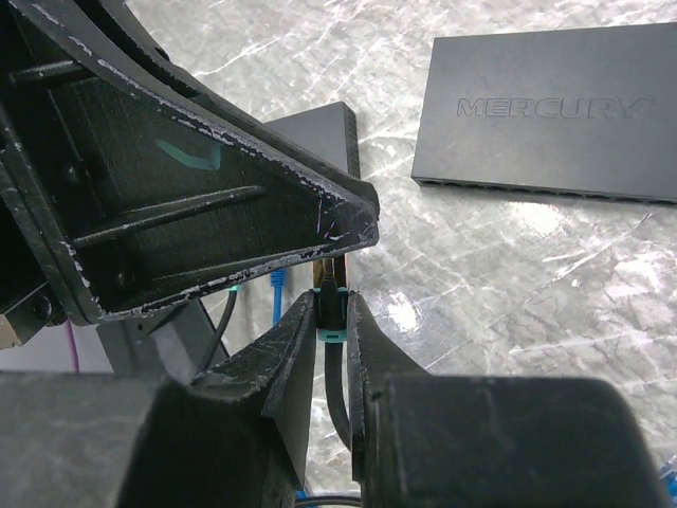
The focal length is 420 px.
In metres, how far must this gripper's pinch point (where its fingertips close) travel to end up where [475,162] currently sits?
0.165

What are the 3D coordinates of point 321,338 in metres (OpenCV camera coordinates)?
(-0.009, 0.030, 0.147)

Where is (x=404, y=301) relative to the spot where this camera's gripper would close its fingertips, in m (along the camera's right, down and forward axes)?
(0.048, 0.017, 0.154)

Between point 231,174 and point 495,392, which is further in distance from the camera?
point 231,174

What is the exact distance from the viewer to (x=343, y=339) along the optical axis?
14.7cm

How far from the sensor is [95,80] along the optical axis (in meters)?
0.099

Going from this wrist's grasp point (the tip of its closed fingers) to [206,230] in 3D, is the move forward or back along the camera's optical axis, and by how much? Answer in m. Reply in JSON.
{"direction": "back", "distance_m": 0.032}

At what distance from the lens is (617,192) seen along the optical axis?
0.233 m

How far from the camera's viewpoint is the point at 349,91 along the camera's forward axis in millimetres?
338

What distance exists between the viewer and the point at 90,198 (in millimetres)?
109

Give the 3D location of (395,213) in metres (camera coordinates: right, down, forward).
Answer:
(0.037, -0.029, 0.313)

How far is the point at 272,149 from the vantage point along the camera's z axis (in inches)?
4.40

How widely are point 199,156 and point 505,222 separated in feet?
0.737

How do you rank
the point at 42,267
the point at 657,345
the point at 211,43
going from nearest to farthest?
1. the point at 42,267
2. the point at 657,345
3. the point at 211,43

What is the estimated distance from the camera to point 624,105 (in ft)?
0.771

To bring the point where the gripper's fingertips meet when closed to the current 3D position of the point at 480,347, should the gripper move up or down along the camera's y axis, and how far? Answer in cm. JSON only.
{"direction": "down", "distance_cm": 4.6}

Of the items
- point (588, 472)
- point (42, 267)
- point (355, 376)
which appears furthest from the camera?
point (42, 267)

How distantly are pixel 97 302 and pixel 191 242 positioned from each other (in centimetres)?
2.8

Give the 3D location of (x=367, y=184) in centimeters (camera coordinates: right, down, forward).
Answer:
(0.7, -2.2, 13.8)

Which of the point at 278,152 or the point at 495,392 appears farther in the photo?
the point at 278,152

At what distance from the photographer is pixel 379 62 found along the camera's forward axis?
1.081 feet

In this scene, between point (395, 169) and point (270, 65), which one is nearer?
point (395, 169)

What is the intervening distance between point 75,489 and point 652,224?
0.298 metres

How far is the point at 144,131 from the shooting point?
0.345 feet

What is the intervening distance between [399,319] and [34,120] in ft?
0.816

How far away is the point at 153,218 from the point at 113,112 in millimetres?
28

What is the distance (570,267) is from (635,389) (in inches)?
3.11
